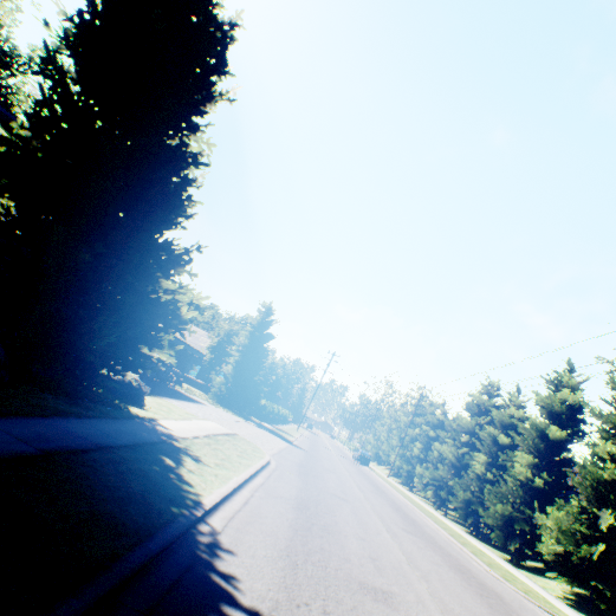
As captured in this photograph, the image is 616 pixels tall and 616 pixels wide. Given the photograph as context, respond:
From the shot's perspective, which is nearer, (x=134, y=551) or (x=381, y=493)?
(x=134, y=551)

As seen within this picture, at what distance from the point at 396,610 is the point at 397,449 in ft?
134

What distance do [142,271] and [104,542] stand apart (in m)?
7.67

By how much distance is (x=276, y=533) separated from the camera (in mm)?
6454

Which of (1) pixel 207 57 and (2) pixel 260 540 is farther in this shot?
(1) pixel 207 57

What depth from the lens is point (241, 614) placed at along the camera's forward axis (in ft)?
12.0

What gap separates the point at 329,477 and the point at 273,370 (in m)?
22.4

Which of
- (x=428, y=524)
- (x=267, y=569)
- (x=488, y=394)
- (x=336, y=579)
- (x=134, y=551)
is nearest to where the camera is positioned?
(x=134, y=551)

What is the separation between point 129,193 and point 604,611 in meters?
21.5

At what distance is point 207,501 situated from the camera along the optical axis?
6.12 metres

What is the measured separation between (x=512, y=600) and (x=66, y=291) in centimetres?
1446

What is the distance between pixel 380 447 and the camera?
63008 millimetres

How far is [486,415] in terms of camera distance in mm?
30733

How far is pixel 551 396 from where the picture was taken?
68.1 feet

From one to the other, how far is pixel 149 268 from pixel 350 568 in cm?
921

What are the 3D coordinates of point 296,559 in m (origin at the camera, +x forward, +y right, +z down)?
(5.68, -0.17, 3.93)

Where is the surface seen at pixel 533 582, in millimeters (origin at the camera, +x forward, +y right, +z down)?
(14510, 9459, 11505)

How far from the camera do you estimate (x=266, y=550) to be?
5540mm

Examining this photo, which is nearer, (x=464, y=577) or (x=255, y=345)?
(x=464, y=577)

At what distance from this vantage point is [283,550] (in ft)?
19.1

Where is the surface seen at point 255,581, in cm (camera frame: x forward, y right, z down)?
(446, -62, 333)

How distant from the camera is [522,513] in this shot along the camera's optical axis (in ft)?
63.6

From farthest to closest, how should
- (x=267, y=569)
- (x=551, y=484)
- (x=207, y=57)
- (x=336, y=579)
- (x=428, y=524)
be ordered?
(x=551, y=484) → (x=428, y=524) → (x=207, y=57) → (x=336, y=579) → (x=267, y=569)
